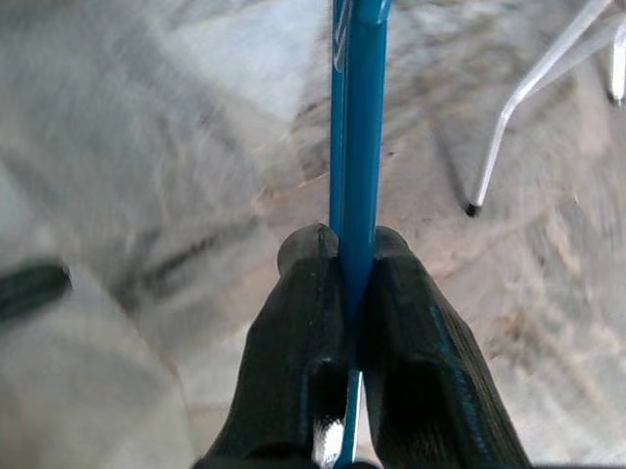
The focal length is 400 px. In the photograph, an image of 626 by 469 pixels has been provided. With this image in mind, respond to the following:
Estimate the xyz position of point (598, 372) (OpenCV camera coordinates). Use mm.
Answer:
(760, 375, 1052)

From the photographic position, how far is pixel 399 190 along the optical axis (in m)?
0.804

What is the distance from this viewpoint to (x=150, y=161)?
0.635 meters

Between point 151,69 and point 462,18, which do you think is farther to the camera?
point 462,18

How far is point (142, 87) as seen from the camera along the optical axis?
0.627 m

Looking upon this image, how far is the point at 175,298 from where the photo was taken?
0.661m

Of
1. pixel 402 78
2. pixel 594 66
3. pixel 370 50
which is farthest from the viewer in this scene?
pixel 594 66

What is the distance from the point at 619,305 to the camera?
1074 millimetres

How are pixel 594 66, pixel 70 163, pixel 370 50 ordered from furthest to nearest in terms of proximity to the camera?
pixel 594 66
pixel 70 163
pixel 370 50

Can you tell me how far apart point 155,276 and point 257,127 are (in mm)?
305

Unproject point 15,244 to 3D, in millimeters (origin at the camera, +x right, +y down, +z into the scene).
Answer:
(-431, 19, 576)

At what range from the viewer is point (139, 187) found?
0.632m

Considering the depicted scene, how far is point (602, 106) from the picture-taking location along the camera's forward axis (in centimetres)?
101.7

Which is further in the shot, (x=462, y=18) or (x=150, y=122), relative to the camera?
(x=462, y=18)

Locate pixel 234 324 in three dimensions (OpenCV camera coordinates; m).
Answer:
(-0.137, 0.164, 0.697)

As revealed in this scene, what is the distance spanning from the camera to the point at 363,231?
7.2cm

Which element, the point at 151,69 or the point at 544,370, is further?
the point at 544,370

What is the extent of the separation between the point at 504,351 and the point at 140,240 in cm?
82.2

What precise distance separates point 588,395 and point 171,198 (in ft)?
3.738

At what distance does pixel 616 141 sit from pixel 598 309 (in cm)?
44.7

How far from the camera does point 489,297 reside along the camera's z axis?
0.901 metres

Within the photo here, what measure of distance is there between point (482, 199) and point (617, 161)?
1.562ft

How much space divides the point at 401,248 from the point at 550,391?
1144 mm
